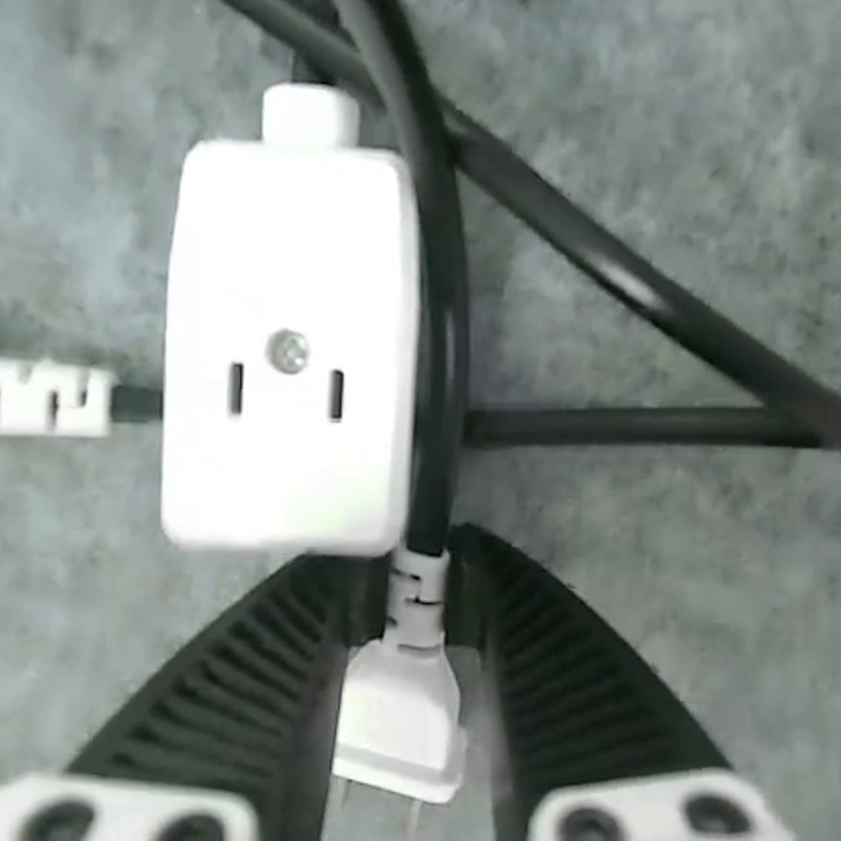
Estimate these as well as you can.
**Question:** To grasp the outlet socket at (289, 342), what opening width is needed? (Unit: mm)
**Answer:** 30 mm wide.

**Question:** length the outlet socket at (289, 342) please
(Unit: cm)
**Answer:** 4.9 cm end to end.

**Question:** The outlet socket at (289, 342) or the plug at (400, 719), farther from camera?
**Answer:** That's the plug.

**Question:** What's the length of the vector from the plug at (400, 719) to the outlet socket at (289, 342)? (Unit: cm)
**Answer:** They're about 6.2 cm apart.

